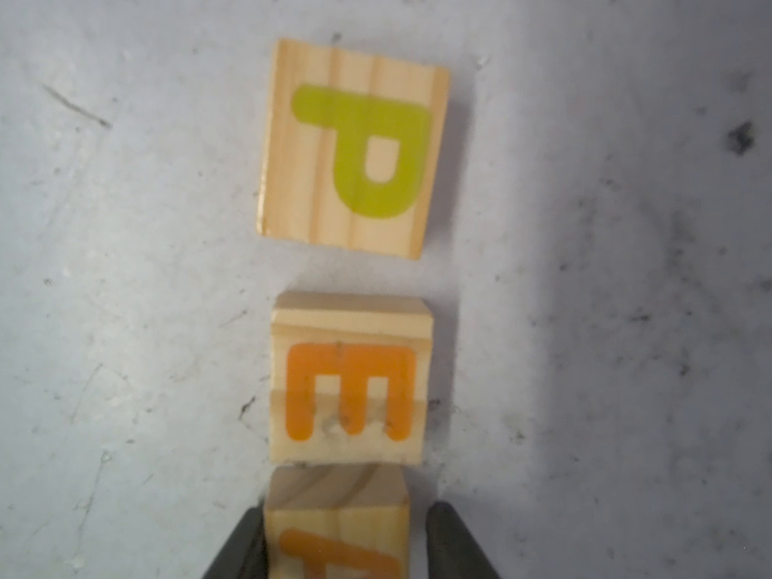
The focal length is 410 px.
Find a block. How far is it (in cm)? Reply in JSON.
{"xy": [354, 108], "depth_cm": 6.7}
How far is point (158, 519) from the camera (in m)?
0.097
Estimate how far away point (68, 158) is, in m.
0.081
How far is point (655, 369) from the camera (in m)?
0.094
